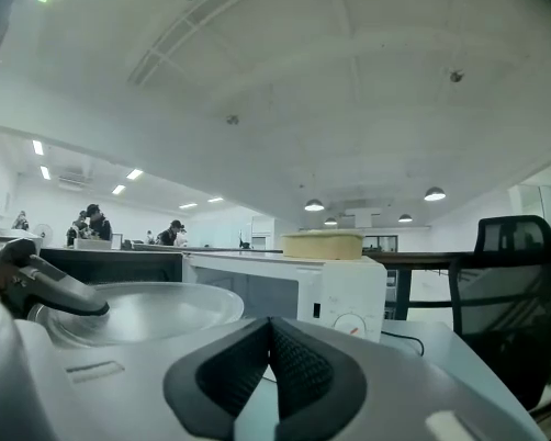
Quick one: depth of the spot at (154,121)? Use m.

2.21

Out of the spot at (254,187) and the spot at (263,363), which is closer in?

spot at (263,363)

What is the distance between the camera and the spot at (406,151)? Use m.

2.99

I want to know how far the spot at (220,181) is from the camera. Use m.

3.44

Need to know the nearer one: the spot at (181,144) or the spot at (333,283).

spot at (333,283)

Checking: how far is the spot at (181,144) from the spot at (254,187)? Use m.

1.87

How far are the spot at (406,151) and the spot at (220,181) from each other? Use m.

4.07

